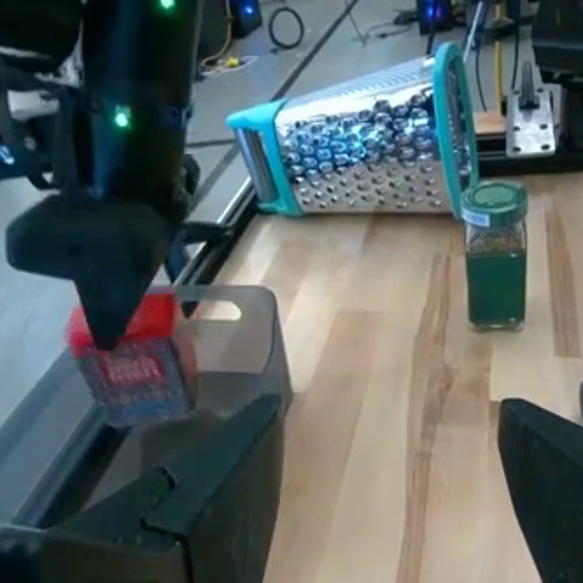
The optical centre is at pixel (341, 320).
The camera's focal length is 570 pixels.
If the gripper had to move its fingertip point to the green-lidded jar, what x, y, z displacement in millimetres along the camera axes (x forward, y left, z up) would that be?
[272, -93, 99]
